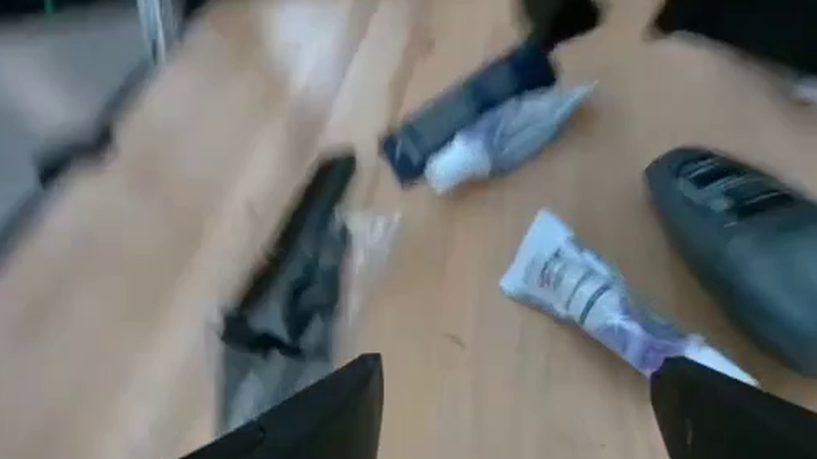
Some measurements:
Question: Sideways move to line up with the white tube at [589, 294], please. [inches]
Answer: 1.2 inches right.

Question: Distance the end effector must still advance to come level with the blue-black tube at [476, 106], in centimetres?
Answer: 18.3 centimetres.

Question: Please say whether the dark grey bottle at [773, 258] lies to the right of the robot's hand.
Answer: Yes.

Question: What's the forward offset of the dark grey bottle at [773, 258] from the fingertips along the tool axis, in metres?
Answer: 0.055 metres.

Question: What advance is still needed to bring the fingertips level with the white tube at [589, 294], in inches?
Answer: 2.9 inches.

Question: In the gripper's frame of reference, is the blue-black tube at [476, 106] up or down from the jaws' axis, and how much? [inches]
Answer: 1.8 inches up.

